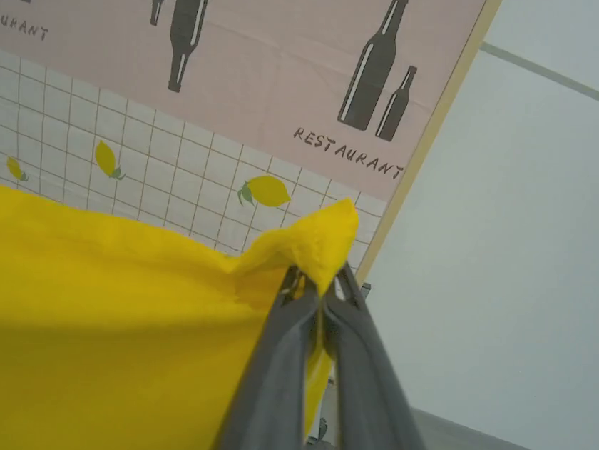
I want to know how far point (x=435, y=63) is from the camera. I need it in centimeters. 47.2 cm
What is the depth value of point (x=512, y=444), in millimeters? 884 mm
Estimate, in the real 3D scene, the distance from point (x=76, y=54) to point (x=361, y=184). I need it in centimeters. 48.0 cm
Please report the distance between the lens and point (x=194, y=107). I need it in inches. 21.2 in
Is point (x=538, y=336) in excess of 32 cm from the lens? yes
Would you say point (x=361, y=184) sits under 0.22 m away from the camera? no
